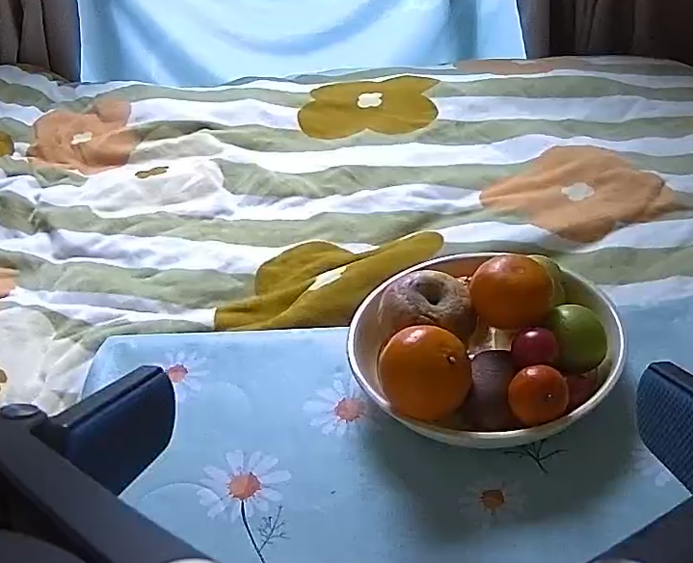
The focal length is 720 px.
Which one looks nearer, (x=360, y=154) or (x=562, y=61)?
(x=360, y=154)

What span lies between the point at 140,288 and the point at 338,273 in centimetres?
28.8

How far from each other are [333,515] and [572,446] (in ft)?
0.534

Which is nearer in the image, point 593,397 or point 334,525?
point 334,525

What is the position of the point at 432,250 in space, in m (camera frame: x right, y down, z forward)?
(0.110, -0.040, 0.924)

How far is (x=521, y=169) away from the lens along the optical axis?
3.646ft

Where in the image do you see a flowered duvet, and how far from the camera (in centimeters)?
[224,197], 114.6 centimeters

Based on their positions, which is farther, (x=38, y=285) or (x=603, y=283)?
(x=38, y=285)

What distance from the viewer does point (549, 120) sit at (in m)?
1.225

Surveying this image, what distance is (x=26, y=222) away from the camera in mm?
1148

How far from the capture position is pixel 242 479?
1.535 feet

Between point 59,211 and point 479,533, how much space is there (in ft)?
3.185

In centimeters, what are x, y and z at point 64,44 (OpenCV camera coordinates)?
(-73.5, -58.7, 167.4)

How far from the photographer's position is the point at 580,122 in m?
1.217

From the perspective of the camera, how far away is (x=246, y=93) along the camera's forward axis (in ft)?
4.637

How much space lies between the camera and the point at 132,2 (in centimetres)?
167.9

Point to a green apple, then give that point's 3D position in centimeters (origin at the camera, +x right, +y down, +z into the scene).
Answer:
(580, 336), at (15.8, 4.0, 47.1)

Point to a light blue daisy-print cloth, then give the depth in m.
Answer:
(320, 495), 0.451 m

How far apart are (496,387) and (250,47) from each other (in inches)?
58.06

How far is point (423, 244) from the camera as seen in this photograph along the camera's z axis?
934 mm

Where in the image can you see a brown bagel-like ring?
[426, 303]
